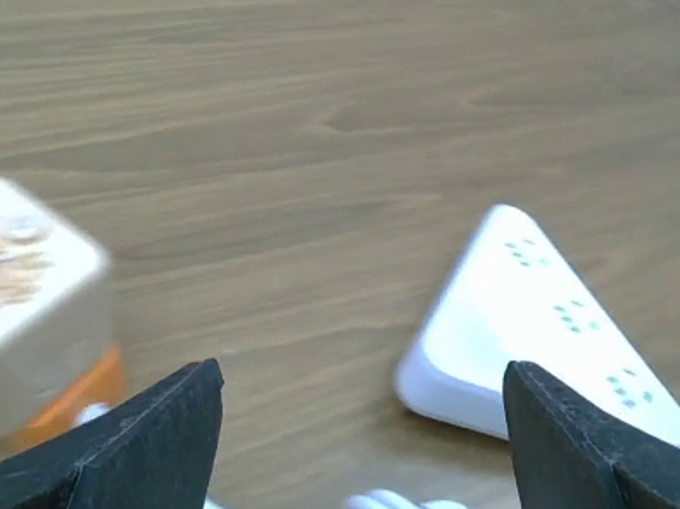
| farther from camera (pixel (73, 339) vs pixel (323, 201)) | Pixel (323, 201) |
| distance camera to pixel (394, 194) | 39.6 cm |
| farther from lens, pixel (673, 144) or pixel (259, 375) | Pixel (673, 144) |
